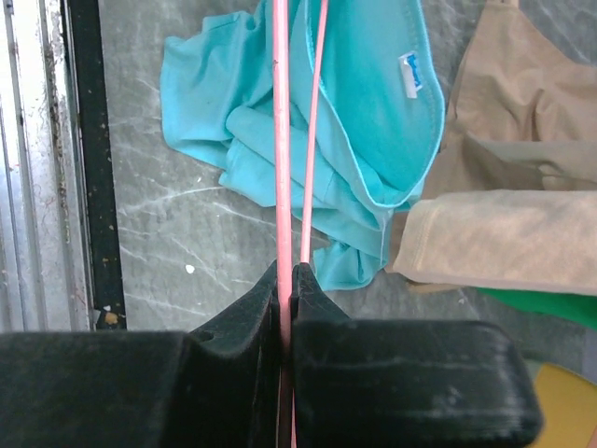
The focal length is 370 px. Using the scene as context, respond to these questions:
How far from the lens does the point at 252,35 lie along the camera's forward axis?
0.38m

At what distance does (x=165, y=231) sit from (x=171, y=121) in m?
0.12

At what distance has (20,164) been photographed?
0.37 m

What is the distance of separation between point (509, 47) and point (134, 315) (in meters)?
0.56

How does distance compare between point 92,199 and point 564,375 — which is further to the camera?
point 564,375

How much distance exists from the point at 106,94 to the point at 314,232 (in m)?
0.28

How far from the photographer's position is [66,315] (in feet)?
1.29

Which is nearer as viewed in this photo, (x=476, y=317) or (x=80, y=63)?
(x=80, y=63)

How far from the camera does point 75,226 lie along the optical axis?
0.39 metres

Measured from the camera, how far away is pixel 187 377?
0.129ft

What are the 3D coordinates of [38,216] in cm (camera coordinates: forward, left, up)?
(37.6, 27.6, 0.6)

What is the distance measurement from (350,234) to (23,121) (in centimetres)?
36.1

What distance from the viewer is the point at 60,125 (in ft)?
1.24

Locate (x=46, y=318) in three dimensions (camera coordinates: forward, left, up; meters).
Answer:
(0.388, 0.278, -0.104)

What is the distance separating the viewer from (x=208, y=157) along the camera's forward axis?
0.41m

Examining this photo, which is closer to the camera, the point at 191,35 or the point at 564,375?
the point at 191,35

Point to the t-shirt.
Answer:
(364, 121)

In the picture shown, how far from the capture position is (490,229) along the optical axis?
0.749 ft
